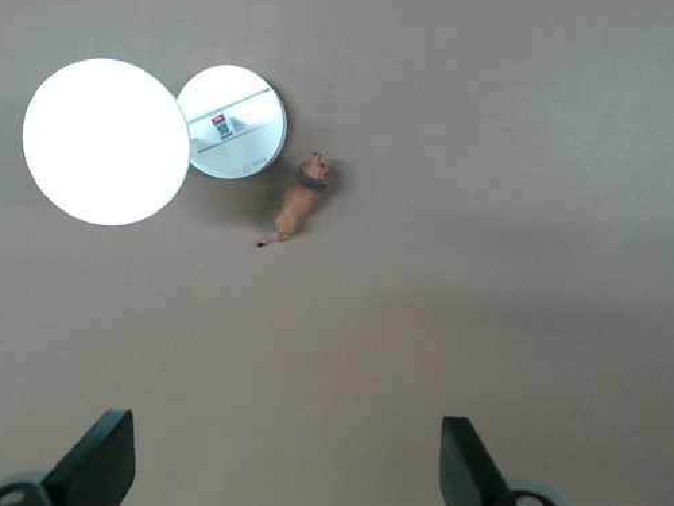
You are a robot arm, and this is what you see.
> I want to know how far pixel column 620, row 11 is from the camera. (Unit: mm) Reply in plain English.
The estimated depth of pixel column 620, row 11 from the camera is 552 mm.
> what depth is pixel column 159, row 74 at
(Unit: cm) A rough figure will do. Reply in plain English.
The camera sees pixel column 159, row 74 at a depth of 57 cm.
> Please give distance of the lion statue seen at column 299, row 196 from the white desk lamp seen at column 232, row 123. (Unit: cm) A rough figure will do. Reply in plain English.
The 3D distance between the lion statue seen at column 299, row 196 and the white desk lamp seen at column 232, row 123 comes to 11 cm.
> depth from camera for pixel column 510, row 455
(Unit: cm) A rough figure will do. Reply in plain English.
The camera sees pixel column 510, row 455 at a depth of 66 cm.
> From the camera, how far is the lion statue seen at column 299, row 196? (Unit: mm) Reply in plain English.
From the lens, the lion statue seen at column 299, row 196 is about 536 mm away.
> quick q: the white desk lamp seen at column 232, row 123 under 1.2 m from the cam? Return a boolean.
True
